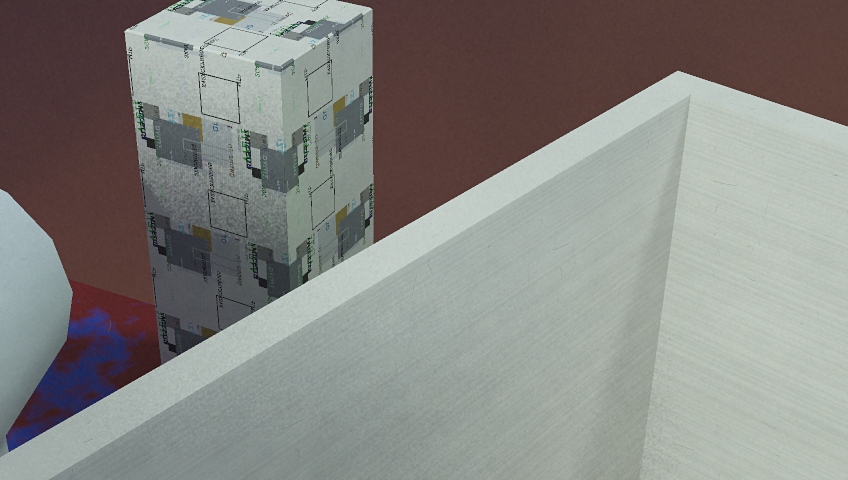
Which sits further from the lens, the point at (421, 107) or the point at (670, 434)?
point at (421, 107)
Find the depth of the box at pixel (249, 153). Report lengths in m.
0.513
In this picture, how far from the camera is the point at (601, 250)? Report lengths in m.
0.404
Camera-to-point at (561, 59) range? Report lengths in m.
2.827
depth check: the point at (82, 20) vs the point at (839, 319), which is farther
point at (82, 20)
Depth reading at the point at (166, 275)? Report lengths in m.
0.570
